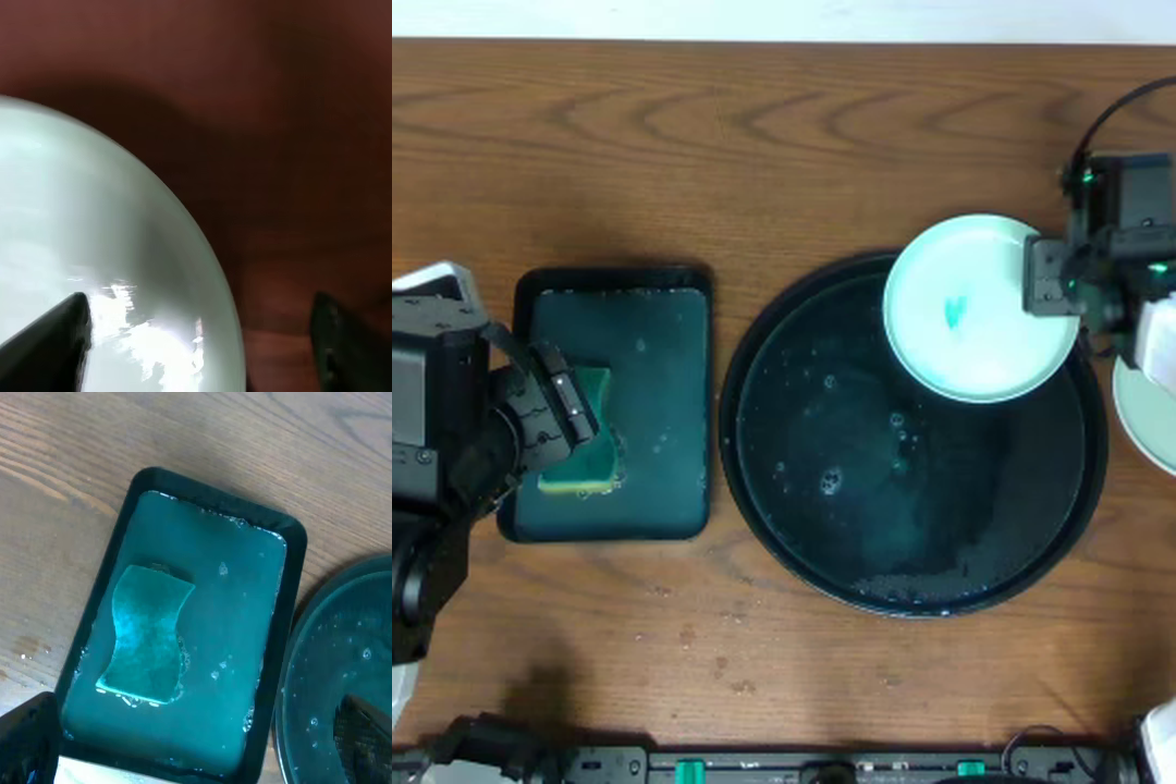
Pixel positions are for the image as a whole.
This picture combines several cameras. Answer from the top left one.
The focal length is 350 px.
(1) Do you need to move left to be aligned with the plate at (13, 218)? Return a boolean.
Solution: True
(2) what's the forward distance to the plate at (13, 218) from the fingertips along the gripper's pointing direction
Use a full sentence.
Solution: The plate at (13, 218) lies ahead of the gripper tips, along the gripper axis, by 5.9 cm.
